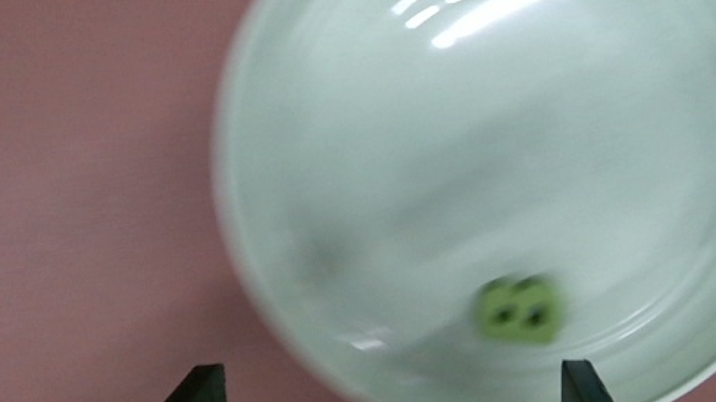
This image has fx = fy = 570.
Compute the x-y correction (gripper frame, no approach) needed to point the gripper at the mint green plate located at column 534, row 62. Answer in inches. Move 1.9 in right and 3.6 in up.
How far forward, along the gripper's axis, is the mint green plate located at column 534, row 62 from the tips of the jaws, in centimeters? Roughly 4.7 cm ahead of the tips.
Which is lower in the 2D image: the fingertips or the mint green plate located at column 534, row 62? In the 2D image, the fingertips appear lower than the mint green plate located at column 534, row 62.
